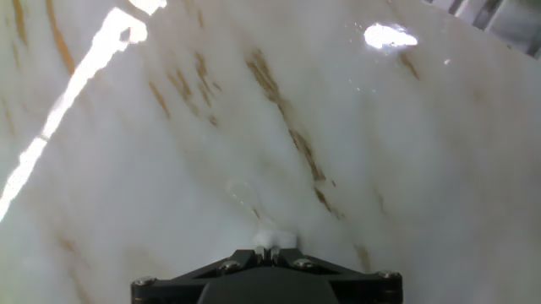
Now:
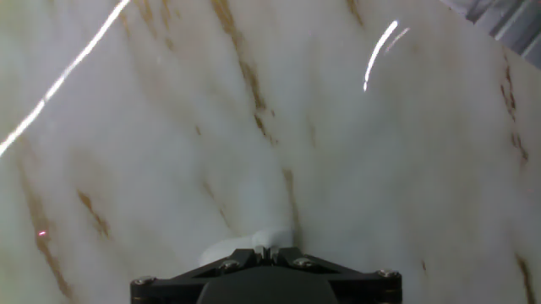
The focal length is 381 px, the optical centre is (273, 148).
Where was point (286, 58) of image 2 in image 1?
[339, 122]
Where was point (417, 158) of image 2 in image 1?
[497, 215]
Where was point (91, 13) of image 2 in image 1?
[126, 97]
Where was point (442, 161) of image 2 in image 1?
[525, 216]
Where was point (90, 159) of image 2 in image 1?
[142, 251]
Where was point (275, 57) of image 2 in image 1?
[328, 122]
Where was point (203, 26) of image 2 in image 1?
[246, 97]
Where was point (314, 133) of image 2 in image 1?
[381, 198]
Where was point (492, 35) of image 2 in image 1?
out of view
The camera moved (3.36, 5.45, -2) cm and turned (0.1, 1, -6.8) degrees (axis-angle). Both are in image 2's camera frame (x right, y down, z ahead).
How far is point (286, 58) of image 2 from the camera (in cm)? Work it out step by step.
In image 1: (339, 122)
Lens distortion: small
With the camera's turn undone = (339, 122) rotated by (-0.1, -1, 6.8) degrees = (335, 130)
Shift in y = 130 - 58 = 72 px
Pixels from centre = 130 - 148 = -18 px
Depth = (focal length × move down - pixels from centre × move ahead) / shift = (381 × 5.45 - (-18) × (-2)) / 72 = (2076.45 - 36) / 72 = 2040.45 / 72 = 28.3 cm
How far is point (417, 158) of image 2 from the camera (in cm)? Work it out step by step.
In image 1: (497, 215)
Lens distortion: small
With the camera's turn undone = (497, 215) rotated by (-0.1, -1, 6.8) degrees = (479, 240)
Shift in y = 240 - 158 = 82 px
Pixels from centre = 240 - 148 = 92 px
Depth = (focal length × move down - pixels from centre × move ahead) / shift = (381 × 5.45 - 92 × (-2)) / 82 = (2076.45 - (-184)) / 82 = 2260.45 / 82 = 27.6 cm
